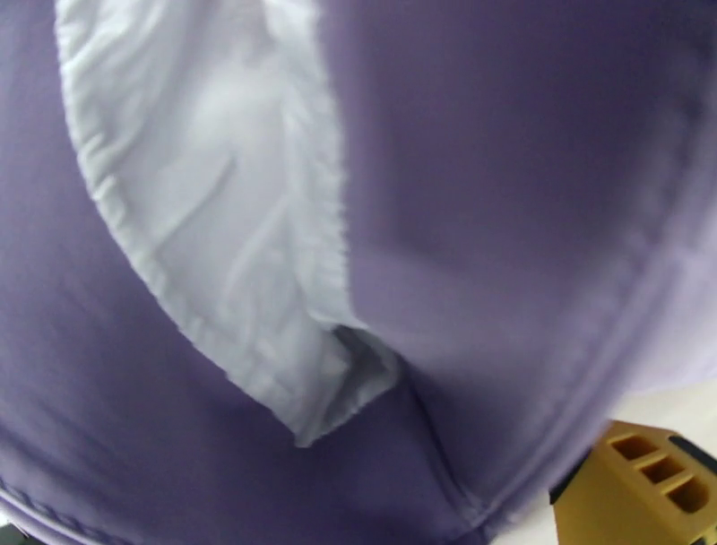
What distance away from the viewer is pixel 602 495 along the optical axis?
0.188 ft

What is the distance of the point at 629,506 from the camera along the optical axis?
0.047 meters

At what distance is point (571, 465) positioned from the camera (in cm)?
7.1

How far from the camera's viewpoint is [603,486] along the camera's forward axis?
0.058m
